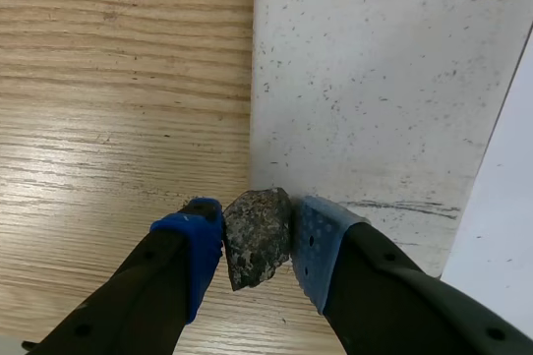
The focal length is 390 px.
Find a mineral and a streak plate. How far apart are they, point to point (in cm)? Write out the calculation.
Mineral: at (252, 232), depth ≈ 12.5 cm
Streak plate: at (368, 90), depth ≈ 9.4 cm
Offset in the image plane ≈ 4.4 cm
Depth offset = 12.5 − 9.4 = 3.1 cm
Straight-line distance = √(offset in the image plane² + depth offset²) = √(4.4² + 3.1²) = 5.4 cm
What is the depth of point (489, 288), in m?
0.130
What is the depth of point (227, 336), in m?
0.165
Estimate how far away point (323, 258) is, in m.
0.118
